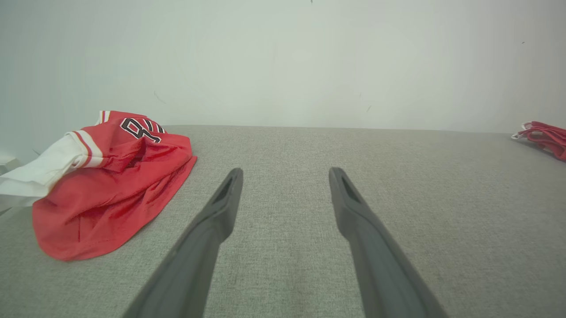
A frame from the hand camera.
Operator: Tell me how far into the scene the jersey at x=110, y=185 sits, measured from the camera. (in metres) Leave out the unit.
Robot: 0.228
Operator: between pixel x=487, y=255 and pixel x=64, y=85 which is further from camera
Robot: pixel x=64, y=85
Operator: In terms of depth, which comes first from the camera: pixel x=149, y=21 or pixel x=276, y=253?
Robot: pixel x=276, y=253
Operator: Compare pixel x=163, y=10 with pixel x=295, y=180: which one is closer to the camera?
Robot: pixel x=295, y=180
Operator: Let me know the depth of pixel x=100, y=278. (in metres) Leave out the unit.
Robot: 0.172
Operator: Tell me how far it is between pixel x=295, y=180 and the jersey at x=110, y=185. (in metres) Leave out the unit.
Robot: 0.214
